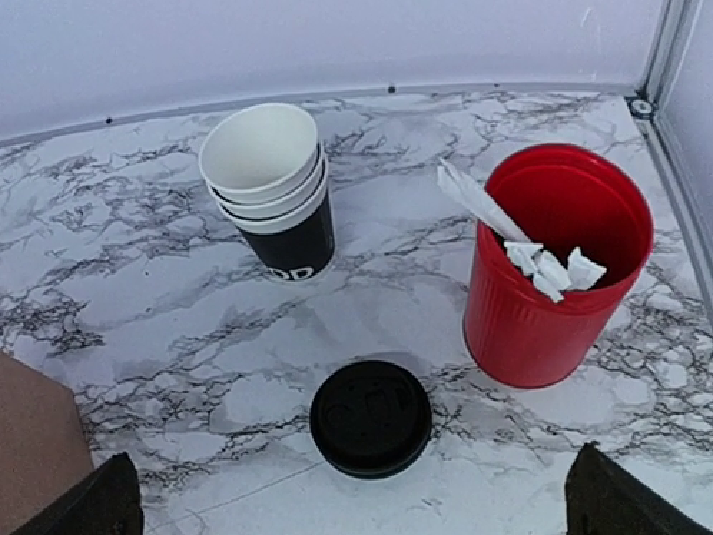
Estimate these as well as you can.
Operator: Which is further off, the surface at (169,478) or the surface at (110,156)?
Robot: The surface at (110,156) lies farther out.
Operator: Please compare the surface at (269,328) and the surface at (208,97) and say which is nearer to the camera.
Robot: That would be the surface at (269,328).
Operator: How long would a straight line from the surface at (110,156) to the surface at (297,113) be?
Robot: Just about 358mm.
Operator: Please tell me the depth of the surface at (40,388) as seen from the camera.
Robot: 345mm, roughly.
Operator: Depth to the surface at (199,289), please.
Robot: 447mm or so.
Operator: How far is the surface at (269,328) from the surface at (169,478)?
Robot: Around 153mm.
